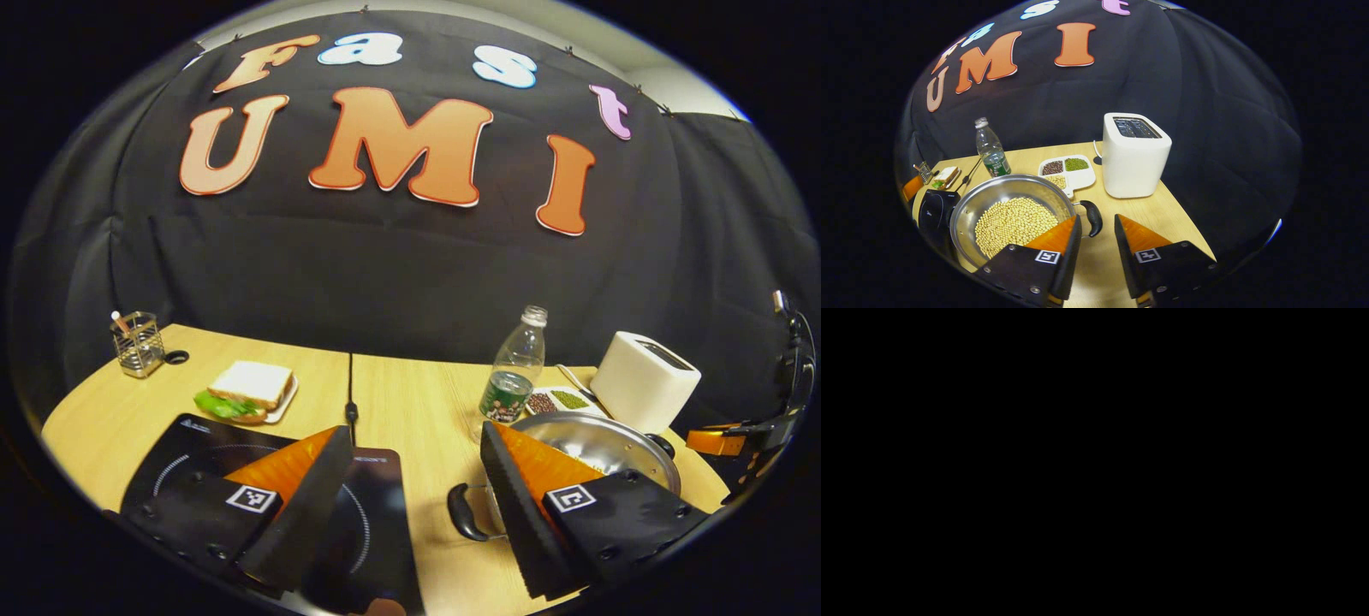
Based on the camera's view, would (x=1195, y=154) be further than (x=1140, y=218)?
Yes

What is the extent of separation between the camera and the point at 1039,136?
0.571 m

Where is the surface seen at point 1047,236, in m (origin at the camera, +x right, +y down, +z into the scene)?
(-0.041, 0.077, 0.093)

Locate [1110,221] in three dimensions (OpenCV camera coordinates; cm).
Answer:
(2.9, 14.8, 24.8)

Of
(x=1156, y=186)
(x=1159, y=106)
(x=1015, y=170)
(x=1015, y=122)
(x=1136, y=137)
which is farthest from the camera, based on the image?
(x=1159, y=106)

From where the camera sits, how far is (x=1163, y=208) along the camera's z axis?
270mm

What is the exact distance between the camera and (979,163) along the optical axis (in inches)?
16.12

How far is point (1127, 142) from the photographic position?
22.4cm

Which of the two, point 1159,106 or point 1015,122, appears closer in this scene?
point 1015,122

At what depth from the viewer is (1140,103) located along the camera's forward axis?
0.575 m

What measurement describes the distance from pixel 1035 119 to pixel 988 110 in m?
0.244

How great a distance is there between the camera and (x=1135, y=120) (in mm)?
342

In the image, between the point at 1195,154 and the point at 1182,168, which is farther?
the point at 1182,168

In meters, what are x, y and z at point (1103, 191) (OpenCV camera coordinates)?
(0.020, 0.095, 0.324)

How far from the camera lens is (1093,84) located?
49.9cm

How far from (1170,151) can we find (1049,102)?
2.186 ft

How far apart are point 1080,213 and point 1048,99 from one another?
1.614ft

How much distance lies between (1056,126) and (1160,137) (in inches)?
17.90

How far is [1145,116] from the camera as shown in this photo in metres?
0.616

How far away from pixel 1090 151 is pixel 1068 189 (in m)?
0.219

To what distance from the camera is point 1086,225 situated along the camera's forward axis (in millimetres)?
236

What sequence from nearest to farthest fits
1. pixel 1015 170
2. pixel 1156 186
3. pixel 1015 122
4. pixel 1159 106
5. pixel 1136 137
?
pixel 1136 137
pixel 1156 186
pixel 1015 170
pixel 1015 122
pixel 1159 106

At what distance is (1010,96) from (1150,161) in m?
0.579
